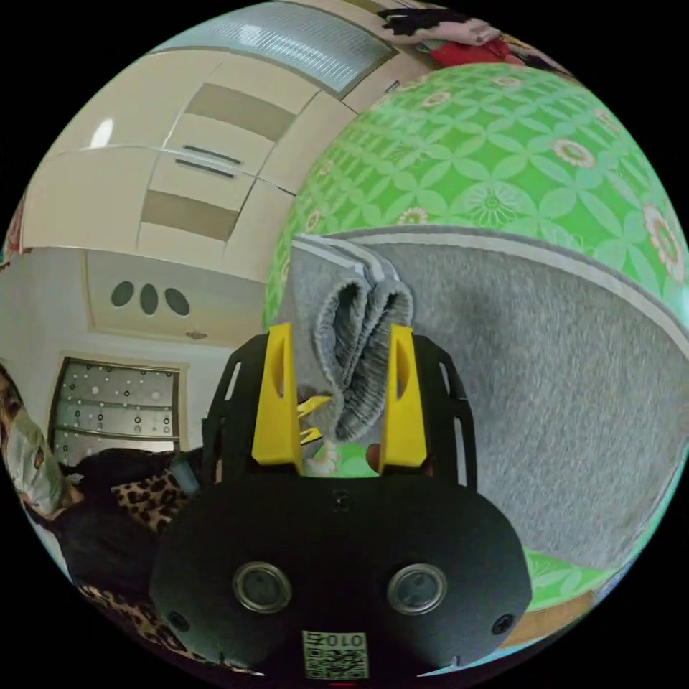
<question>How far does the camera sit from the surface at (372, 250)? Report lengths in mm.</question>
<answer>That's 244 millimetres.</answer>
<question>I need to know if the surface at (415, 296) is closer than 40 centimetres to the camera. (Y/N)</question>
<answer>Y.</answer>
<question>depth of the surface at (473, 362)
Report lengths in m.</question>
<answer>The camera is 0.159 metres from the surface at (473, 362).</answer>
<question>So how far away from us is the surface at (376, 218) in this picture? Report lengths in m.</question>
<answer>Approximately 0.272 metres.</answer>
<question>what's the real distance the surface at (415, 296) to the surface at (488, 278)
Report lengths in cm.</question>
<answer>Roughly 7.8 centimetres in a straight line.</answer>
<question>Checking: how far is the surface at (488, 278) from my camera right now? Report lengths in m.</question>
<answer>About 0.148 metres.</answer>
